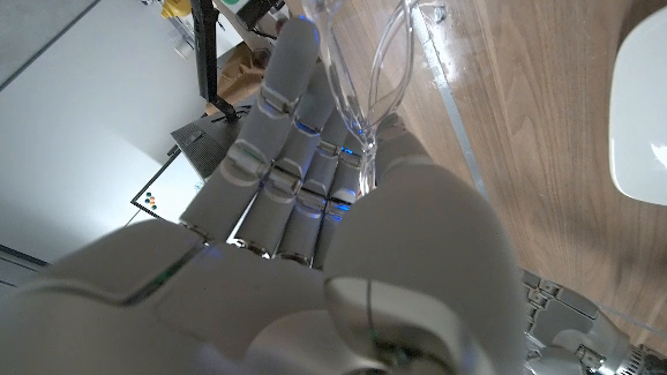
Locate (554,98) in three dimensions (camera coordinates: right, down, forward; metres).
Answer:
(0.237, -0.087, 0.275)

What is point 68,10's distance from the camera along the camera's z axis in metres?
1.43

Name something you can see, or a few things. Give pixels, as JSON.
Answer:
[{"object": "glasses", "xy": [371, 55]}]

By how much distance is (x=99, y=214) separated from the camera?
70.46 inches

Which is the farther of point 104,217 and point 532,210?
point 104,217

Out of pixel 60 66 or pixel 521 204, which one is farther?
pixel 60 66

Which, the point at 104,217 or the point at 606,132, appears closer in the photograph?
the point at 606,132

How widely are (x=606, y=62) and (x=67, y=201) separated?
246.5cm

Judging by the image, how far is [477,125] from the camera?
0.38 metres

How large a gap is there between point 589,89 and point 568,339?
0.30 meters

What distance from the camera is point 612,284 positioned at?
425mm

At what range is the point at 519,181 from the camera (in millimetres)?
399

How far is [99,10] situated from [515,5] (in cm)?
222.3

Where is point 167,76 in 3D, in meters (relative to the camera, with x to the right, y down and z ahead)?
(-1.157, -0.713, 1.840)

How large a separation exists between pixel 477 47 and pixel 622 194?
0.24 meters

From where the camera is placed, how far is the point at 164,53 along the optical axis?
1.81 metres

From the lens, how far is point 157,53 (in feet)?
5.86

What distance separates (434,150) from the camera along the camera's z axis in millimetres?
500
